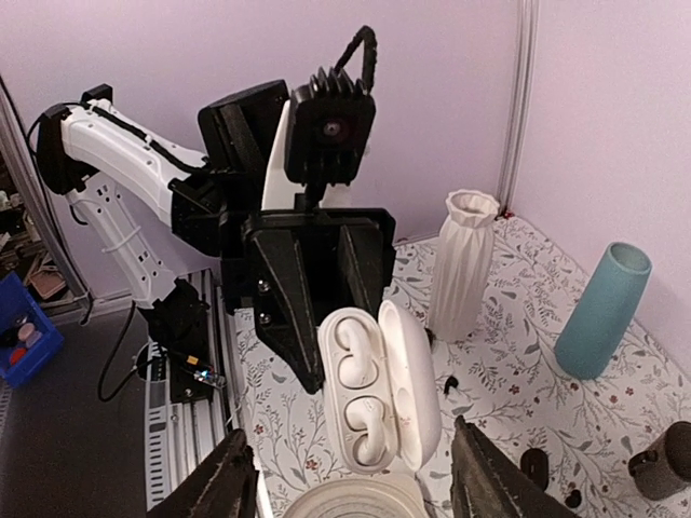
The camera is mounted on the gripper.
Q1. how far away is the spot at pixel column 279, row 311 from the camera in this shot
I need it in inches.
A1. Roughly 7.2 in.

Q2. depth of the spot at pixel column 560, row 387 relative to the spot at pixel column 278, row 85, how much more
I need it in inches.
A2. Roughly 9.8 in.

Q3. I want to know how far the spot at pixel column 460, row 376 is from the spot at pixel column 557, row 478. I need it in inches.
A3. Roughly 8.5 in.

